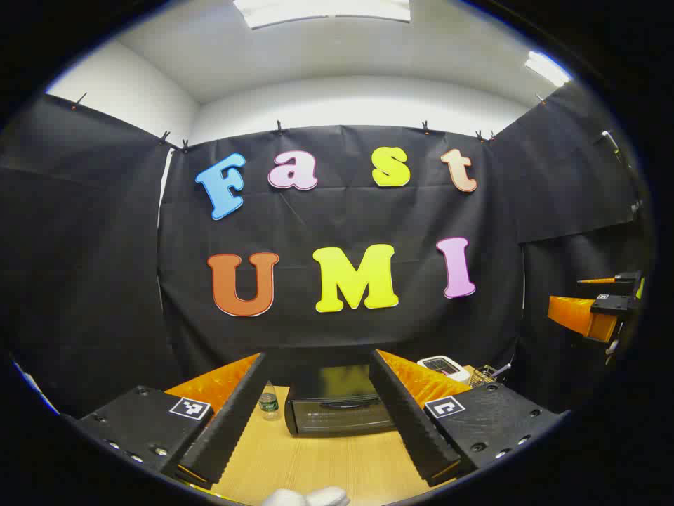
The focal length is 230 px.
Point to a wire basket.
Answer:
(483,374)

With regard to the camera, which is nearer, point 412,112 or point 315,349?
point 315,349

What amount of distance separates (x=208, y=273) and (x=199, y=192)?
42.6cm

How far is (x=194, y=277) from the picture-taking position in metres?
0.777

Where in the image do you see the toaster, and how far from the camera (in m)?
[444,365], 0.532 m

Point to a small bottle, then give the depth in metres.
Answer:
(269,402), 0.456 metres

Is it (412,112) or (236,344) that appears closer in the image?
(236,344)

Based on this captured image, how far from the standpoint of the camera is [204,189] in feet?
2.802

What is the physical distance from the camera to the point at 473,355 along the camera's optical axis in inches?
29.81

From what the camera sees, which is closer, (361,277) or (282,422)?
(282,422)

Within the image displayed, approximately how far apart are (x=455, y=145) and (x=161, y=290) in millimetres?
1604

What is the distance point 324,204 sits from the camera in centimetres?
88.6

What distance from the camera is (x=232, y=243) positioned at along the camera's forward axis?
835 millimetres

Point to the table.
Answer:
(324,464)

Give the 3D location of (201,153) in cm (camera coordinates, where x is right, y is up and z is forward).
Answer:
(-67.5, 58.2, 87.8)

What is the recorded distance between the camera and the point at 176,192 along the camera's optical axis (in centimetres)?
80.9

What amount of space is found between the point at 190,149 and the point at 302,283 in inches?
38.89

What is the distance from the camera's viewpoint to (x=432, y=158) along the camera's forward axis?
0.949 metres

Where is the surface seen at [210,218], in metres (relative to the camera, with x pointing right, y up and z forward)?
(-0.538, 0.173, 0.839)

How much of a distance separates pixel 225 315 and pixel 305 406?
56.0cm

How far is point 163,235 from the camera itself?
0.758m

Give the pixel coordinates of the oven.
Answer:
[338, 407]
